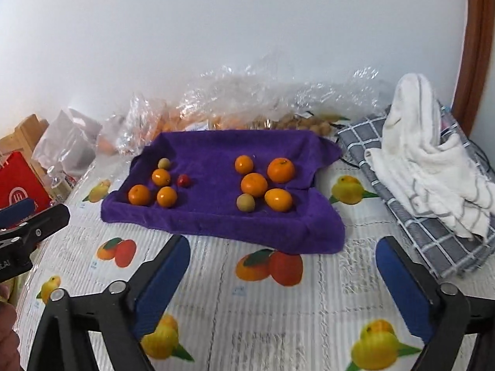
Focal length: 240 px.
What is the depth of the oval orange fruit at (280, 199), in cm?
35.1
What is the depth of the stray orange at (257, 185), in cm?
36.0
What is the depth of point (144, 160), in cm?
41.1
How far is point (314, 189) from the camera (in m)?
0.326
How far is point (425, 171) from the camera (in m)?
0.292
